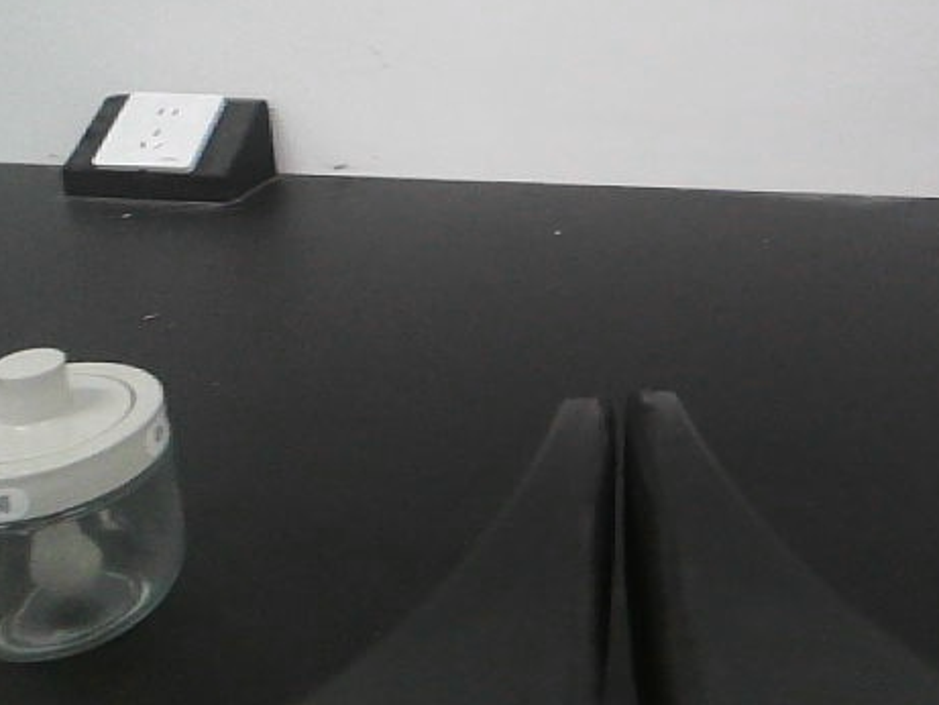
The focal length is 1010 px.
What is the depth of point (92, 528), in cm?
34.3
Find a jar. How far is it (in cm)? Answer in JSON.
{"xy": [70, 500], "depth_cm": 33.4}
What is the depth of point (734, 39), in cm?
83.6
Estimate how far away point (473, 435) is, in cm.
50.1
